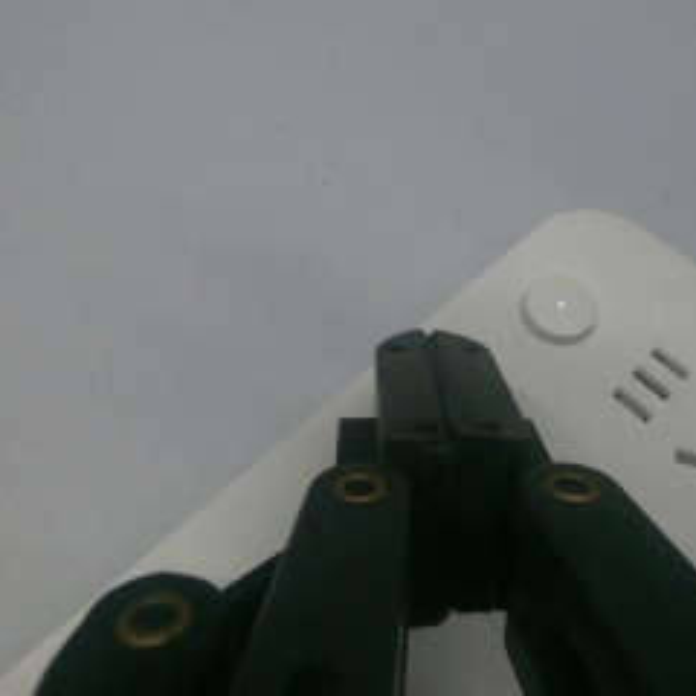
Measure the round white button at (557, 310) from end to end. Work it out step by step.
Physical span ≈ 1.4 cm
Edges: (523, 310), (595, 310)
Span in pixels = 595 - 523 = 72 px
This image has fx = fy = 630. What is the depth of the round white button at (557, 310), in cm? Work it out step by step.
Distance from the camera = focal length · physical span / span in pixels = 630 · 1.4 / 72 = 12.2 cm
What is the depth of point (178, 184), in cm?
17.7
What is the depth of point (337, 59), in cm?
20.5
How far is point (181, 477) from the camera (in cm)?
13.7
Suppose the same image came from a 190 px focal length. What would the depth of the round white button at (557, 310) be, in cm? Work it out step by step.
Distance from the camera = focal length · physical span / span in pixels = 190 · 1.4 / 72 = 3.7 cm
